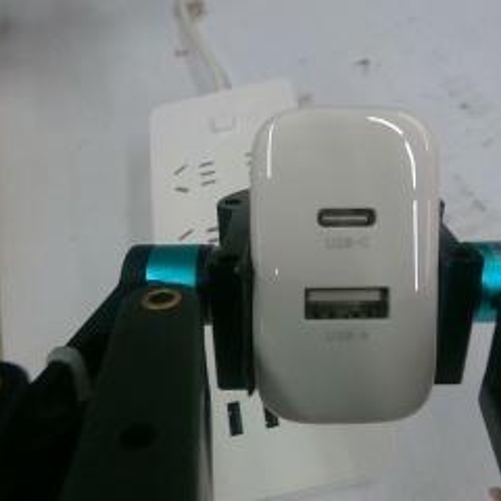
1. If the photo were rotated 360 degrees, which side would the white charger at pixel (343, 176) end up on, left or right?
right
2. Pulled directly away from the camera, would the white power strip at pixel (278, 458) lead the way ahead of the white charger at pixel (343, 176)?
yes
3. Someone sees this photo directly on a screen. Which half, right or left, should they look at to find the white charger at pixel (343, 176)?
right
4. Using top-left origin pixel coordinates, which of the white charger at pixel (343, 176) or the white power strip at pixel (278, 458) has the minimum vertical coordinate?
the white charger
